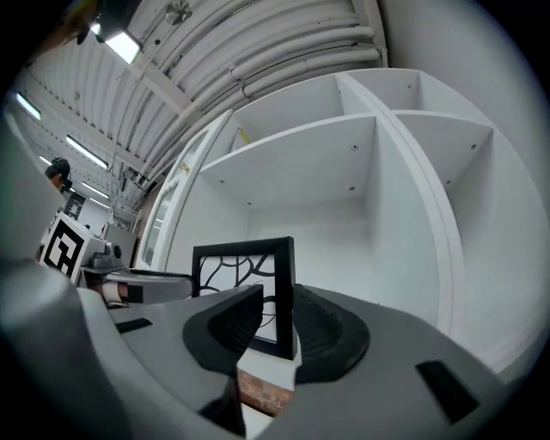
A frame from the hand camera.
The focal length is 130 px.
**Question:** From the camera, how far is the point at column 292, row 235? Use a full sentence.
**Answer:** The range from the camera to the point at column 292, row 235 is 377 millimetres.

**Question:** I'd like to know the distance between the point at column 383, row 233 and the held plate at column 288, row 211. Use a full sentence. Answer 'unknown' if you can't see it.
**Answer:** unknown

**Question:** If I'm looking through this camera, how far away is the point at column 340, row 282? Use a full sentence.
**Answer:** From where the picture was taken, the point at column 340, row 282 is about 275 millimetres away.

